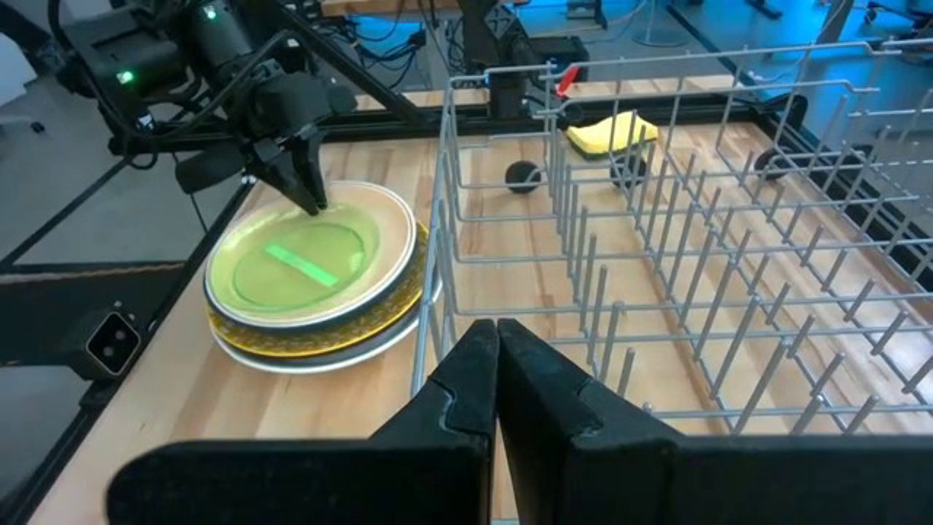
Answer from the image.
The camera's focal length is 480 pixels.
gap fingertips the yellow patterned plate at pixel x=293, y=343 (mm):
308
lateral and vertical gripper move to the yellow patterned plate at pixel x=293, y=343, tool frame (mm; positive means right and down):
[-147, 139]
